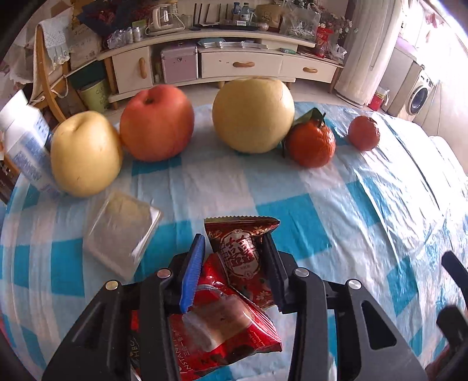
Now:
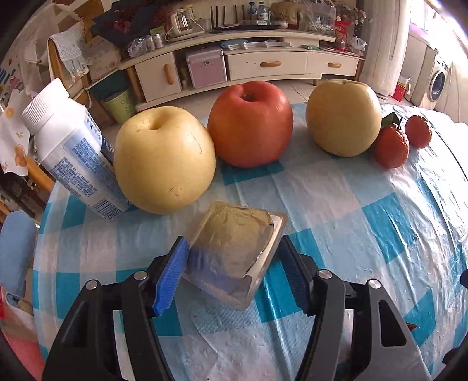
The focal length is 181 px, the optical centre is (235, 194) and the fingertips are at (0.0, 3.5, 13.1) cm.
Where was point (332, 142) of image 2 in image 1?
[236, 139]
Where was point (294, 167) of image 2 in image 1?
[193, 162]
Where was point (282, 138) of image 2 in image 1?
[179, 137]
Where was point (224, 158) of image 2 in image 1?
[133, 154]
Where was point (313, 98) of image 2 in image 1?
[218, 97]
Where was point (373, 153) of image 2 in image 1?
[288, 151]
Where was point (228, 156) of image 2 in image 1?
[134, 152]
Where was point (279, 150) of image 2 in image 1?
[175, 147]
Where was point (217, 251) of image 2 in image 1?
[112, 233]
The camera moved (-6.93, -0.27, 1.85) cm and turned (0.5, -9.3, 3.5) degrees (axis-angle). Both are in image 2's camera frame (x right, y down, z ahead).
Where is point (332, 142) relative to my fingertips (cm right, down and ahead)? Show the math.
In image 1: (236, 139)
Lens distortion: too large to triangulate
Estimated depth ≈ 14.4 cm
Right of the camera ≈ 9.0 cm
Down from the camera ≈ -4.7 cm
From the fingertips = (right, down, depth) - fingertips = (9.0, -4.7, 14.4) - (0.0, 3.5, 13.1) = (9.0, -8.2, 1.3) cm
Between the fingers? no
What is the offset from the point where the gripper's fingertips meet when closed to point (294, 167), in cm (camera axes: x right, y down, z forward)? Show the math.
In image 1: (193, 162)
Lens distortion: small
Corrected for the turn = (193, 162) rotated by (-0.5, 9.3, -3.5) degrees = (221, 166)
Disparity in x = 221 - 294 = -73 px
Pixels from centre = 221 - 235 = -14 px
Depth = (focal length × move right - pixels from centre × move ahead) / disparity = (181 × (-6.93) - (-14) × 1.85) / (-73) = (-1254.33 - (-25.9)) / (-73) = -1228.43 / (-73) = 16.8 cm
Right of the camera ≈ 5.8 cm
Down from the camera ≈ -2.6 cm
From the fingertips = (right, down, depth) - fingertips = (5.8, -2.6, 16.8) - (0.0, 3.5, 13.1) = (5.8, -6.1, 3.7) cm
Between the fingers? no
